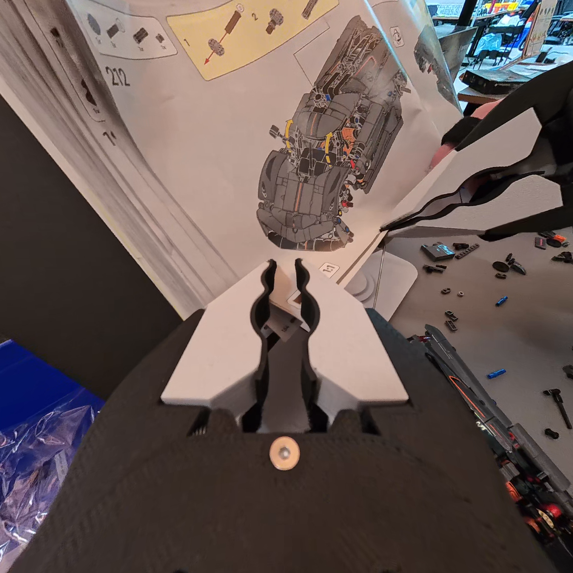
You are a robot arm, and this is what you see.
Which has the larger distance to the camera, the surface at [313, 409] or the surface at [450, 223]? The surface at [313, 409].
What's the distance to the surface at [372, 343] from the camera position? 79 millimetres.
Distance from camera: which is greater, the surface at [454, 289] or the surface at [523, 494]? The surface at [454, 289].
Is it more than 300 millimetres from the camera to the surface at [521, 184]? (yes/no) No.
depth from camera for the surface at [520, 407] 278 millimetres.
